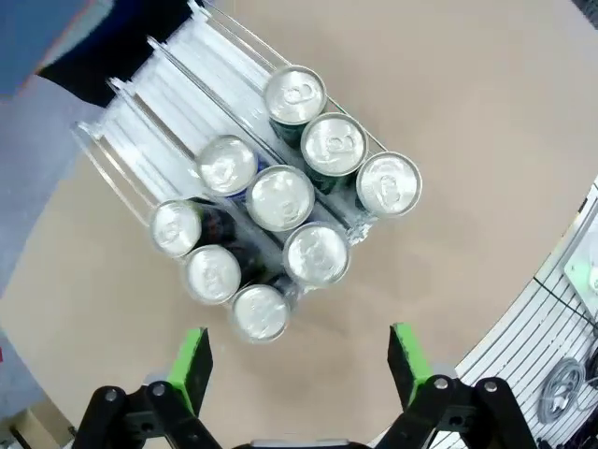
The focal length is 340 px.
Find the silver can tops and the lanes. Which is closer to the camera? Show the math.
Silver can tops: at (281, 197), depth ≈ 26.1 cm
Lanes: at (186, 76), depth ≈ 40.2 cm
Comparison: 26.1 < 40.2
Answer: silver can tops
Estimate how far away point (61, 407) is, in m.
0.437
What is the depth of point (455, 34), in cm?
37.8
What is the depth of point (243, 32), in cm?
39.7
